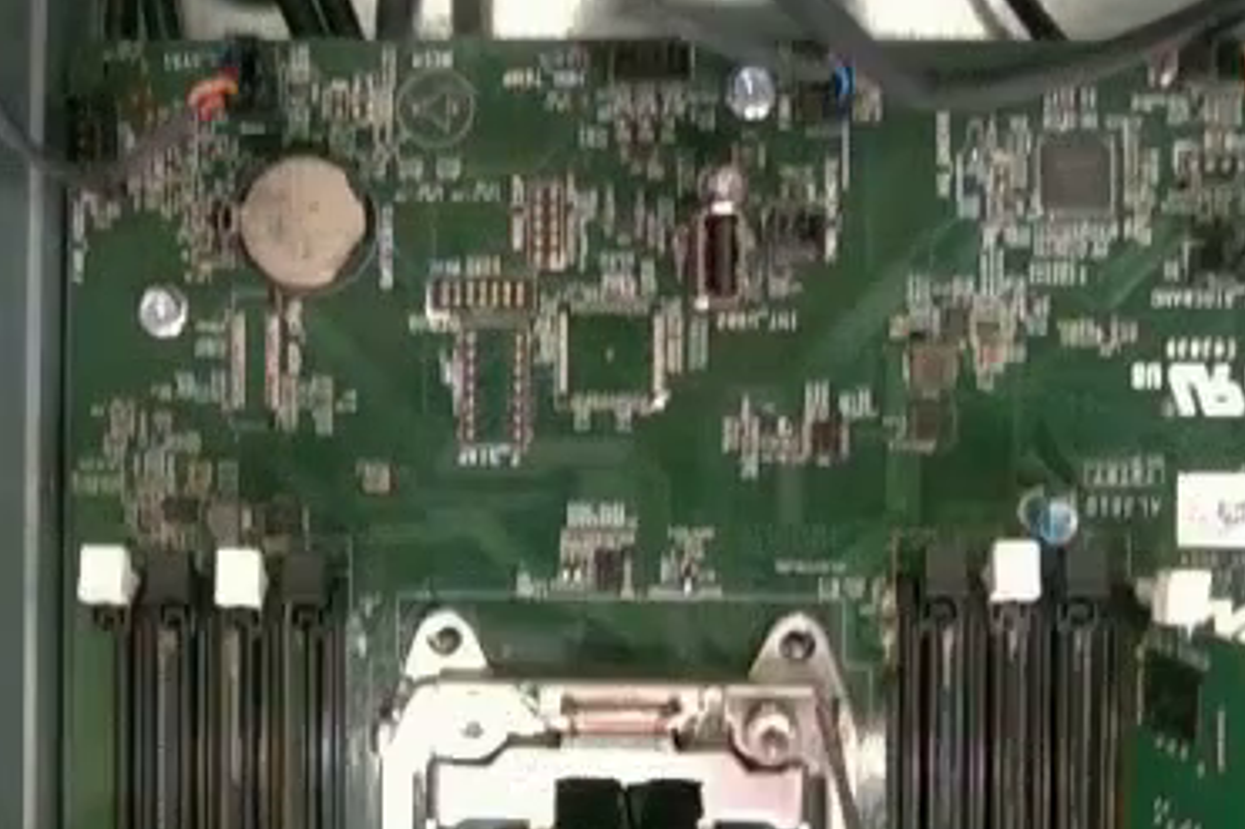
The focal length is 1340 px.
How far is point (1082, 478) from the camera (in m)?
0.21
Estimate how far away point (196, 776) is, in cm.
21.1
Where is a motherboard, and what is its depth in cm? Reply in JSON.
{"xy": [1078, 495], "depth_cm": 21.0}
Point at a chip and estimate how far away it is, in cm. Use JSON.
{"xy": [1078, 156], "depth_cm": 21.1}
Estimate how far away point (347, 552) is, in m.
0.21
